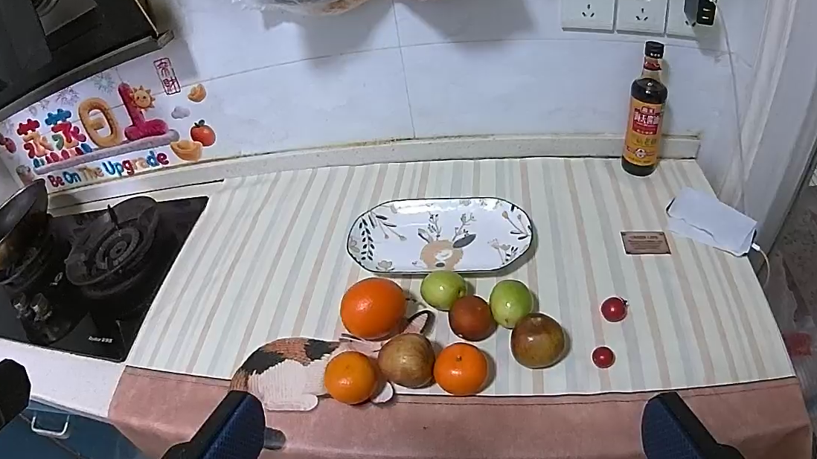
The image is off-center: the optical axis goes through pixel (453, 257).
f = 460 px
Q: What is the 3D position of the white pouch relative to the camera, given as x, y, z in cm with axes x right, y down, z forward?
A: [43.1, -7.3, 67.8]
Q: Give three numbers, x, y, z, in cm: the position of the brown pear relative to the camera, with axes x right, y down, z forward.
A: [-5.2, 11.1, 51.9]
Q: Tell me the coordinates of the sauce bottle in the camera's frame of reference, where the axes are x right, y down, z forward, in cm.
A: [32.5, -25.0, 70.3]
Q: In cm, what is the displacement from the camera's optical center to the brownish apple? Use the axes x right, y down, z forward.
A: [9.9, 9.1, 52.8]
